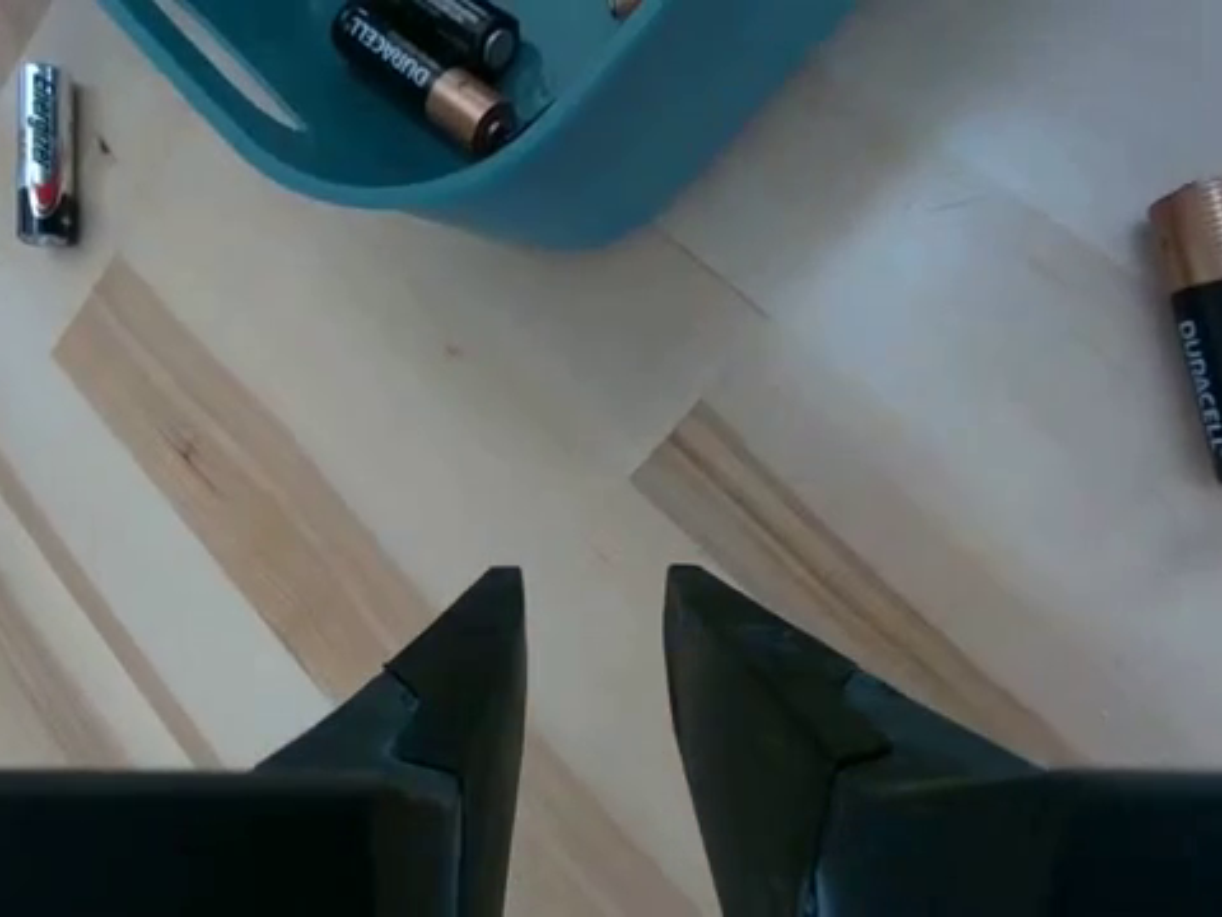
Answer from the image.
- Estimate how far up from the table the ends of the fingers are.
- About 66 millimeters
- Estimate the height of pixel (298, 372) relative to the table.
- About 0 millimeters
